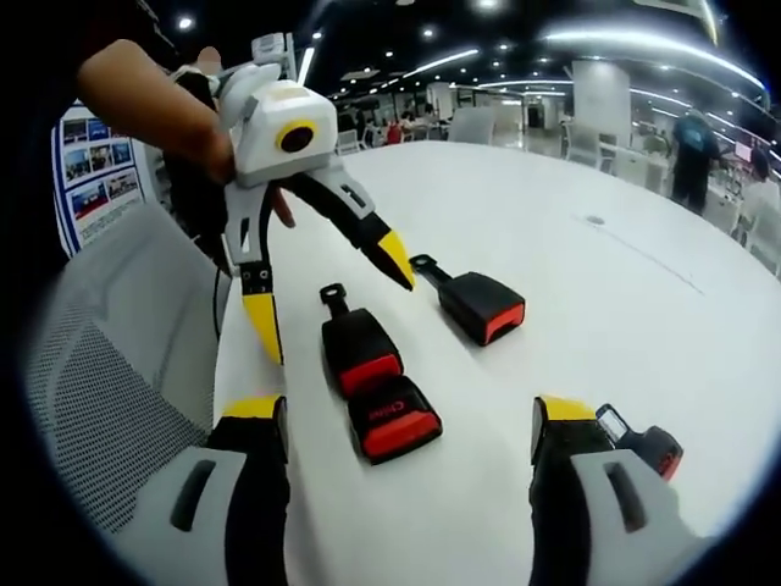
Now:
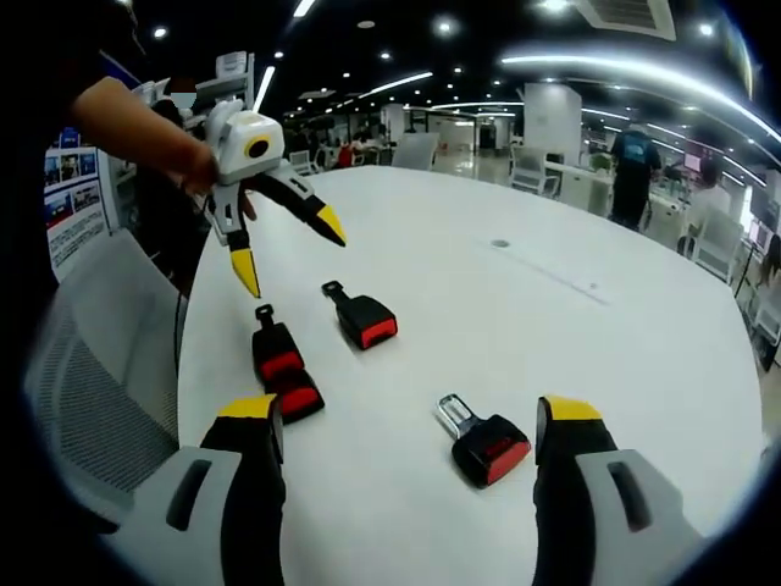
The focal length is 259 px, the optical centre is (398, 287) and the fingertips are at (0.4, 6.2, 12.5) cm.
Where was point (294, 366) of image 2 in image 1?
[391, 373]
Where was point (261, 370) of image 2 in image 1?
[340, 379]
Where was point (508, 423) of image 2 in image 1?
[668, 435]
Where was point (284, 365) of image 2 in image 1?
[377, 372]
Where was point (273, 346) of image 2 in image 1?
[356, 344]
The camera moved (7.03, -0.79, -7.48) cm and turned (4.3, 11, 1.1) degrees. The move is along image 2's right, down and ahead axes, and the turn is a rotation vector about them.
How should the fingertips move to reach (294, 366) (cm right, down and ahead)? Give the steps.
Match in image 1: (391, 373)
Lens distortion: too large to triangulate
Estimated depth ≈ 23.7 cm
Right of the camera ≈ -10.5 cm
Down from the camera ≈ 7.9 cm
From the fingertips = (right, down, depth) − fingertips = (-10.5, 7.9, 23.7) − (0.4, 6.2, 12.5) = (-10.9, 1.7, 11.2) cm
Would closing now pinch that exact spot? no
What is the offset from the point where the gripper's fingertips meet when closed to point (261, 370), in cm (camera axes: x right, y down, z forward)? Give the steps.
Match in image 1: (340, 379)
Lens distortion: too large to triangulate
Estimated depth ≈ 22.2 cm
Right of the camera ≈ -13.6 cm
Down from the camera ≈ 8.2 cm
From the fingertips = (right, down, depth) − fingertips = (-13.6, 8.2, 22.2) − (0.4, 6.2, 12.5) = (-14.0, 2.0, 9.7) cm
Would closing now pinch that exact spot? no
